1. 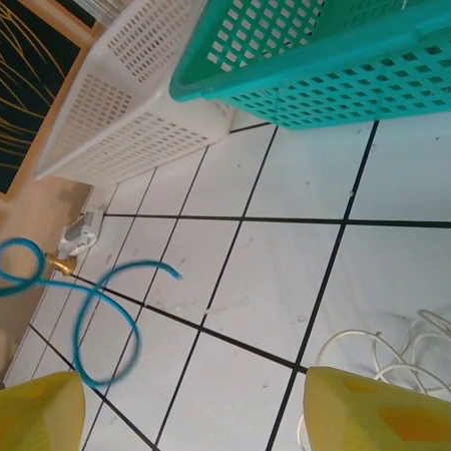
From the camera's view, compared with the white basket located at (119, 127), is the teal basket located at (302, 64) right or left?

right

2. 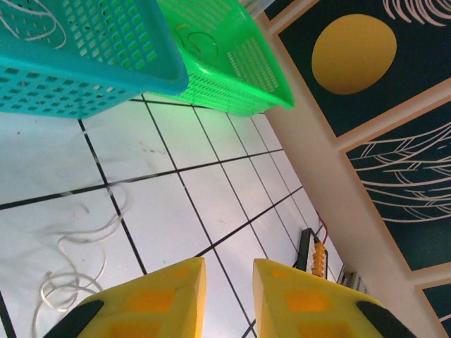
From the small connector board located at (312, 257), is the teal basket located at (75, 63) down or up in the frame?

up

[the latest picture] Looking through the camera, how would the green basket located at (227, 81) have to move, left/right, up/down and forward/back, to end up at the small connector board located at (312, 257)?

150 millimeters right, then 261 millimeters down, then 145 millimeters forward

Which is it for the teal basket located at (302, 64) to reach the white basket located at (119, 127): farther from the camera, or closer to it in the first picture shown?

farther

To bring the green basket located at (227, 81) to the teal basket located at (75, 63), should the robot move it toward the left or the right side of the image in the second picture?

left

